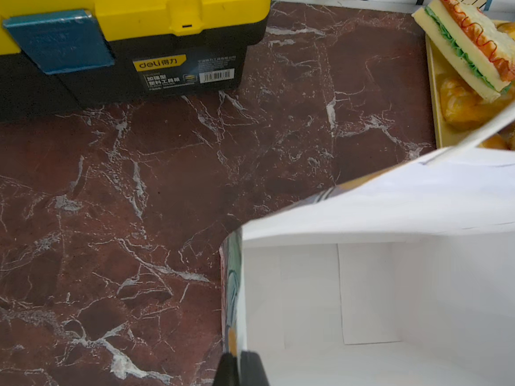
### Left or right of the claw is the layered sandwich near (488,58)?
For the layered sandwich near (488,58), it's right.

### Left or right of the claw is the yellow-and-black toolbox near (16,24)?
For the yellow-and-black toolbox near (16,24), it's left.

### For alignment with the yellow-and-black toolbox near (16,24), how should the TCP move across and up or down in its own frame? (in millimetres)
Move the gripper 166 mm to the left and 95 mm up.

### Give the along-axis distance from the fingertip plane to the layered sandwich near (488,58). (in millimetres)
323 mm ahead.

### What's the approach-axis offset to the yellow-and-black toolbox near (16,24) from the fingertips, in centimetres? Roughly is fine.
Something like 19 cm.

